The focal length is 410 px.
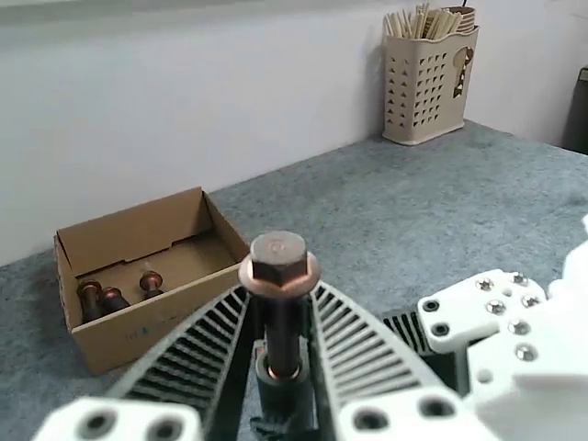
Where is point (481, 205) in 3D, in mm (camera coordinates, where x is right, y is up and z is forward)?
(233, 17, 514)

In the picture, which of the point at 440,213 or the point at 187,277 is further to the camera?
the point at 440,213

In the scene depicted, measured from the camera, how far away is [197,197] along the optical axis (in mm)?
457

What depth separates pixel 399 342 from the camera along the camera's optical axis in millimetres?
94

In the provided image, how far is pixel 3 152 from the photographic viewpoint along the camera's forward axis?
41.2cm

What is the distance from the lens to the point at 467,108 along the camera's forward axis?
78.5cm

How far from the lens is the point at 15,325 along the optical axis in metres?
0.371

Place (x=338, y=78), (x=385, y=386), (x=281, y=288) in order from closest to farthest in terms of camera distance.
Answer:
(x=385, y=386)
(x=281, y=288)
(x=338, y=78)

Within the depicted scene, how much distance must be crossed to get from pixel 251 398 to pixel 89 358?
0.125 m

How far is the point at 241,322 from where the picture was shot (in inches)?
4.18

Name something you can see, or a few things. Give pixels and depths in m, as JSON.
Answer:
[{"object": "pale wall", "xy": [185, 92], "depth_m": 0.487}, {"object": "held bolt", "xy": [277, 262], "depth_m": 0.109}, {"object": "perforated stick holder", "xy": [427, 83], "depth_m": 0.616}]

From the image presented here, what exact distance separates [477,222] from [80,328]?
0.414m

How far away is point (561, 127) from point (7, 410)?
121.1 centimetres

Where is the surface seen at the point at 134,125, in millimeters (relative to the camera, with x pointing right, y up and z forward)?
(-180, 107, 472)

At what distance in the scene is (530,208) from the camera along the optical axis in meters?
0.503

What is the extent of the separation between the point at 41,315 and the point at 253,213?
0.246m

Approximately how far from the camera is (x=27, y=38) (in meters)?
0.382

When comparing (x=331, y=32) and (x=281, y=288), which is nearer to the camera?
(x=281, y=288)
